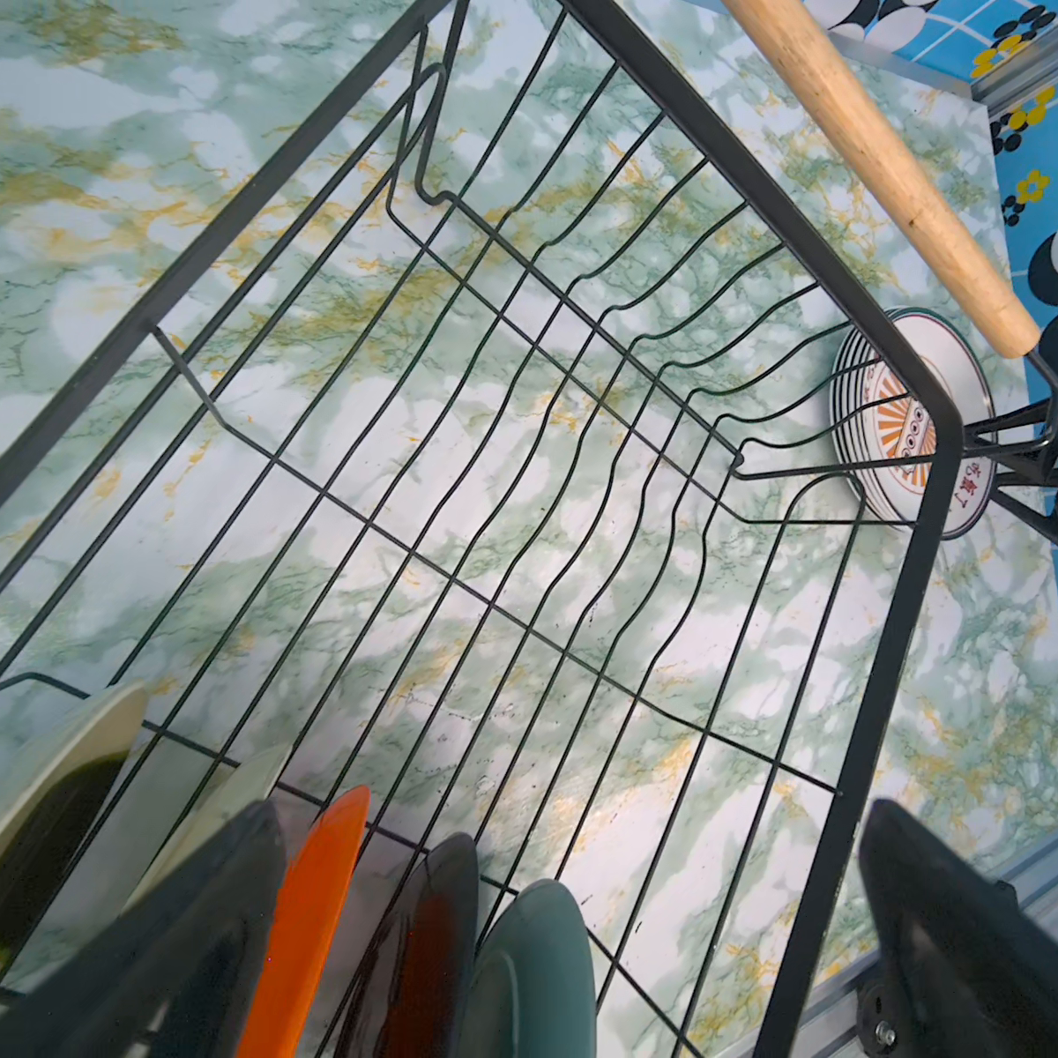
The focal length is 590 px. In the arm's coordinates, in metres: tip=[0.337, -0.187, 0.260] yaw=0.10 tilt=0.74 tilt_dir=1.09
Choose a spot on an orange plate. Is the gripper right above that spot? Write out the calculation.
Orange plate: at (316, 879)
Spot straight below the gripper: (351, 657)
Gap right in the picture ≈ -0.022 m
Gap up in the picture ≈ -0.062 m
Picture right, in the arm's axes = (cos(yaw), sin(yaw)) = (cos(0.10), sin(0.10)) = (0.995, 0.100)
Picture up, in the arm's axes = (-sin(yaw), cos(yaw)) = (-0.100, 0.995)
Move = gap right × picture right + gap up × picture up = -0.022 × (0.995, 0.100) + (-0.062) × (-0.100, 0.995) = (-0.016, -0.064) m
Target = tip + move = (0.337, -0.187) + (-0.016, -0.064) = (0.321, -0.251) m
Length of the move = √((-0.016)² + (-0.064)²) = 0.066 m
Lined up (within 0.02 m)? 0.066 ≥ 0.02, so no
